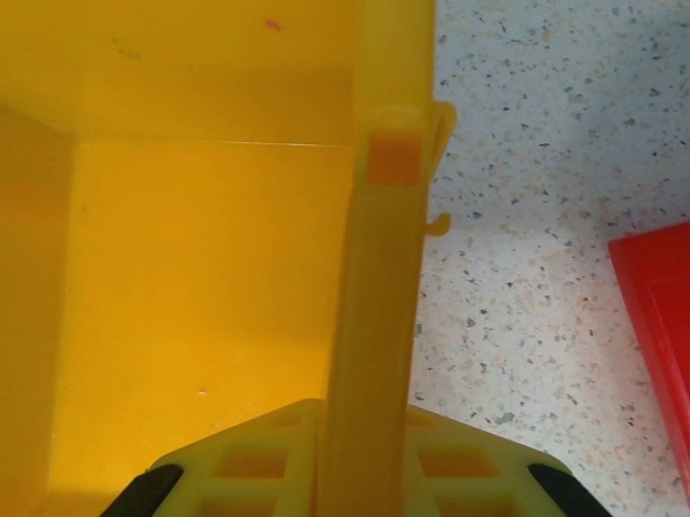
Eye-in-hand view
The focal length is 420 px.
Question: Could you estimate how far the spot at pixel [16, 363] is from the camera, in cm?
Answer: 12.7 centimeters.

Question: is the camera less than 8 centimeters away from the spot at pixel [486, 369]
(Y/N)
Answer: N.

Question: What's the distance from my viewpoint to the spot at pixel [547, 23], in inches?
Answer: 6.6 inches.

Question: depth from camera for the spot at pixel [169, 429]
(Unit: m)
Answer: 0.137 meters.

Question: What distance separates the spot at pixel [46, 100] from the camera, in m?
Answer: 0.116 meters.

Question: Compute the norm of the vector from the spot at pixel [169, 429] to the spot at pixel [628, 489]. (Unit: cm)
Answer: 16.6 centimeters.

